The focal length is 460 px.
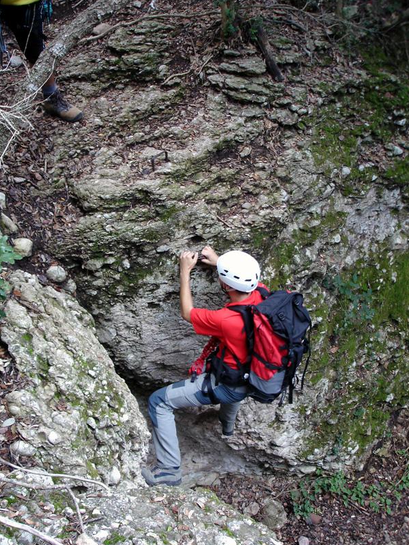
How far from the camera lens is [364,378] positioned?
20.7 ft

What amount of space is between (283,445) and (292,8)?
5.80m

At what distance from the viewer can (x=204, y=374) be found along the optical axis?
465 cm

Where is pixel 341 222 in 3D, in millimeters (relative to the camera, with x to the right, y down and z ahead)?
(1781, -646, 6042)

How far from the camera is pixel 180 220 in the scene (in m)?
4.93

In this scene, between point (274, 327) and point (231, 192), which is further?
point (231, 192)

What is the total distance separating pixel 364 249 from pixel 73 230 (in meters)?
3.88

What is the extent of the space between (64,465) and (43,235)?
2.26 meters

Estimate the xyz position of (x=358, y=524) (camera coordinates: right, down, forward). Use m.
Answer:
(2.00, 3.28, 6.03)

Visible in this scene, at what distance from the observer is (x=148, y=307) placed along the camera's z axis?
5055 mm

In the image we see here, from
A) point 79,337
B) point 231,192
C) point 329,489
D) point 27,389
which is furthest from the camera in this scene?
point 329,489

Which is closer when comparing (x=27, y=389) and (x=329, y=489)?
(x=27, y=389)

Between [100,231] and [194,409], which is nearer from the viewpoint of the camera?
[100,231]

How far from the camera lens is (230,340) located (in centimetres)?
413

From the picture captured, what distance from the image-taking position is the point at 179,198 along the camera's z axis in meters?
4.97

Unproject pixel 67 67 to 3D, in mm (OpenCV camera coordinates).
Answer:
(-1644, -2462, 5579)

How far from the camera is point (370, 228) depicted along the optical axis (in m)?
6.41

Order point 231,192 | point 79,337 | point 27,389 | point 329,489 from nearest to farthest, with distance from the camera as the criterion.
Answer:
1. point 27,389
2. point 79,337
3. point 231,192
4. point 329,489

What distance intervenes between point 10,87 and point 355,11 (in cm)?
484

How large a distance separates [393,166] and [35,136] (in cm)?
462

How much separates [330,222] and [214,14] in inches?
122

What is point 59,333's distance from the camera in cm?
415

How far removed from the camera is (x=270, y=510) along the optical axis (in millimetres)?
5960
